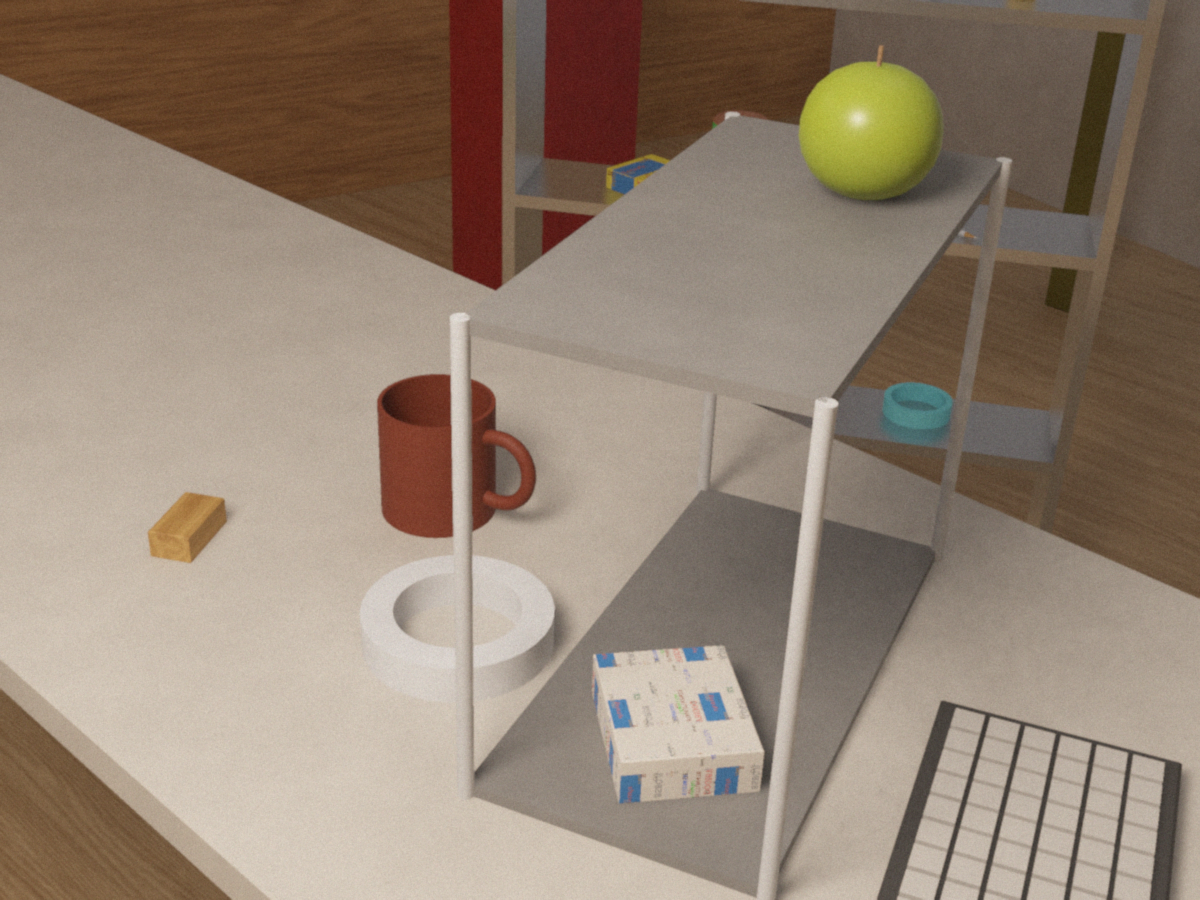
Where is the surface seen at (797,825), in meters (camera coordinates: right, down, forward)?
(0.100, 0.190, 0.773)

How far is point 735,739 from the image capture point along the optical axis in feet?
2.577

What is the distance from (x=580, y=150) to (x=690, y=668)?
2281 millimetres

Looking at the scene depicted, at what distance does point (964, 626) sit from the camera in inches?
37.03

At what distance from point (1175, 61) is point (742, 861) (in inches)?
121.80

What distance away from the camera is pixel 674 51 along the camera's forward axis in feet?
13.250

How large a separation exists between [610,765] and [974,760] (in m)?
0.194

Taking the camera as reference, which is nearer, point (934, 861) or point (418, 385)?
point (934, 861)

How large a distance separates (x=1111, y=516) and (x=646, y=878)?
6.389ft

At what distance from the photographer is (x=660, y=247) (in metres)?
0.738

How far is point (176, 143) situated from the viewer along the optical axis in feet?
11.180

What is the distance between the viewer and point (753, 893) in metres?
0.739

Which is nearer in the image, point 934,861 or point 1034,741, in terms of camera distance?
point 934,861

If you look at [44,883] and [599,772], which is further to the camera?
[44,883]

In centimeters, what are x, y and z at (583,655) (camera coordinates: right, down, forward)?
(-1.0, 12.0, 88.9)

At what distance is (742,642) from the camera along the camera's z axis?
905mm

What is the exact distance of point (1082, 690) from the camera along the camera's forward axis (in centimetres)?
88.9
